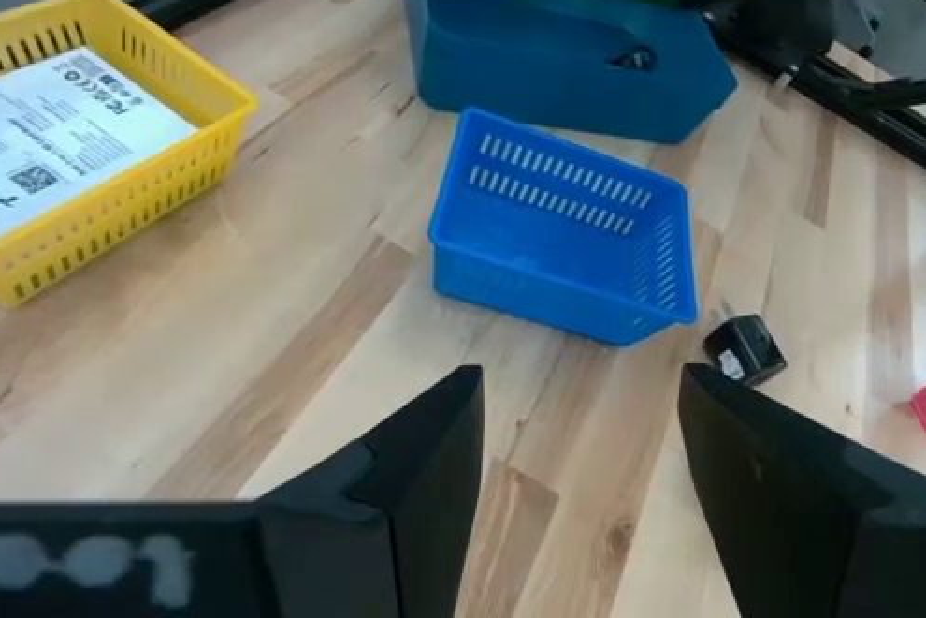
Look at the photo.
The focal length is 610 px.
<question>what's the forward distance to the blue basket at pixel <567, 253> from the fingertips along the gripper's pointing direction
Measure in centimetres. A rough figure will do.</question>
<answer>29 centimetres</answer>
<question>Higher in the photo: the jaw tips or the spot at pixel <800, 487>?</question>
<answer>the jaw tips</answer>
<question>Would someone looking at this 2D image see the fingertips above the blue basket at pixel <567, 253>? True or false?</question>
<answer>false</answer>
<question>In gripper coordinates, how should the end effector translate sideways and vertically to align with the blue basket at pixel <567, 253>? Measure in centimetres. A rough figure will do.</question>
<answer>right: 1 centimetre, down: 6 centimetres</answer>
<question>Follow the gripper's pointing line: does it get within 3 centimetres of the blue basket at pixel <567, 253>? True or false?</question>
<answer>false</answer>
